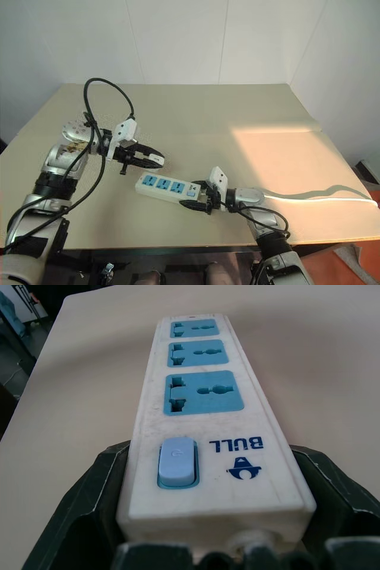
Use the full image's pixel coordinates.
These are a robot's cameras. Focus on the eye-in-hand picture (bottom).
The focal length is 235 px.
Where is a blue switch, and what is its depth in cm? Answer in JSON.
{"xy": [176, 462], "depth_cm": 6.9}
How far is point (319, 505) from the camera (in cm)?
6.5
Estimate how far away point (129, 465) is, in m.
0.074
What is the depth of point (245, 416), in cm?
8.6
